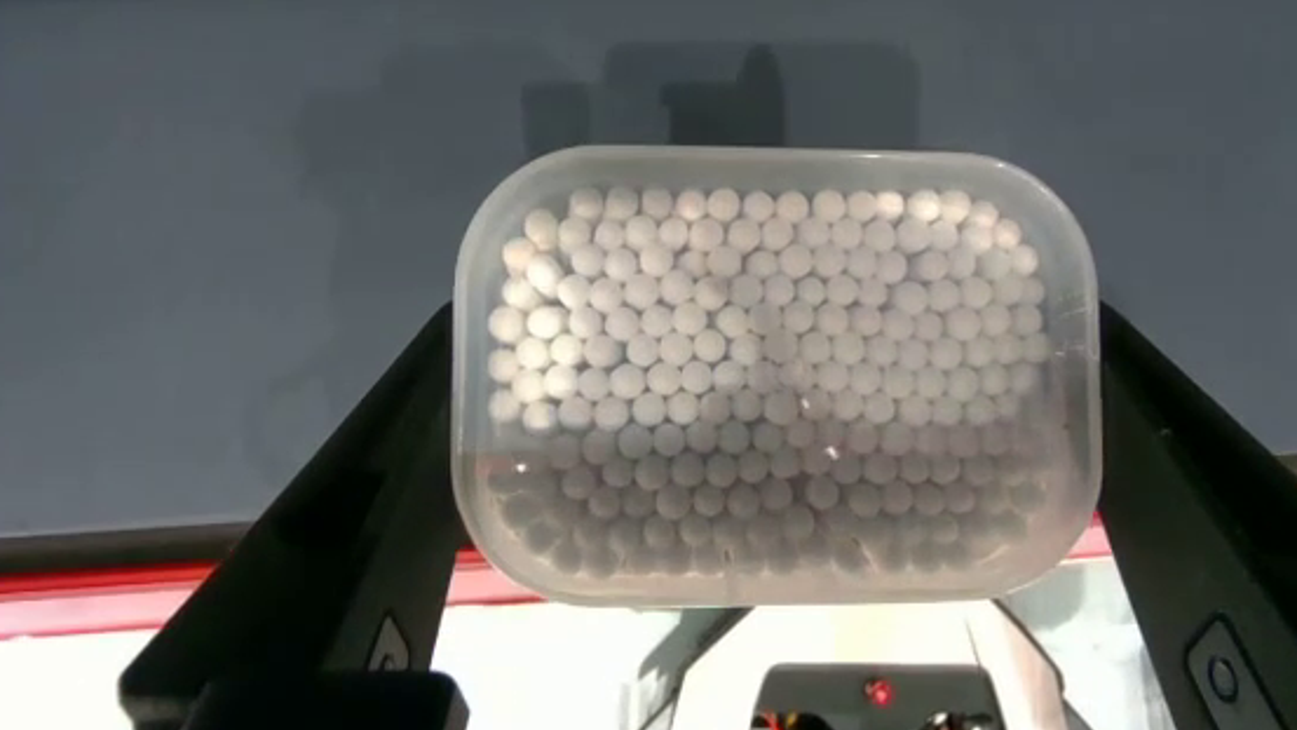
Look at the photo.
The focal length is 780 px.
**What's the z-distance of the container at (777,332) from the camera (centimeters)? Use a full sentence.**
The container at (777,332) has a depth from the camera of 10.6cm.

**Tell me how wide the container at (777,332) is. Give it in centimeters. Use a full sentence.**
Edge to edge, the container at (777,332) spans 6.1cm.

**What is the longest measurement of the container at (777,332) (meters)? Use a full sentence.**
The span of the container at (777,332) along its longest direction is 0.089m.

